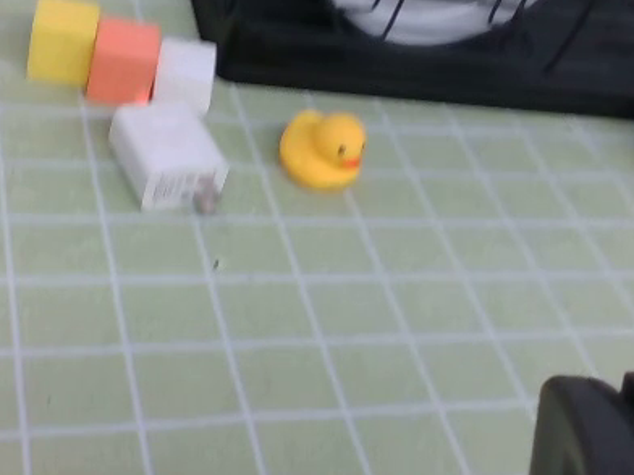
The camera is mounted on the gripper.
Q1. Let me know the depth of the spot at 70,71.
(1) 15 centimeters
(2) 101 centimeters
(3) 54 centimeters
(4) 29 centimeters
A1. (3)

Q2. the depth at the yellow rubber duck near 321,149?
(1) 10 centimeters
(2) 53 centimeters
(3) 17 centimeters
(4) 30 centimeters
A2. (2)

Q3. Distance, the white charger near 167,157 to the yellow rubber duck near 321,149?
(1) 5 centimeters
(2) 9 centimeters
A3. (2)

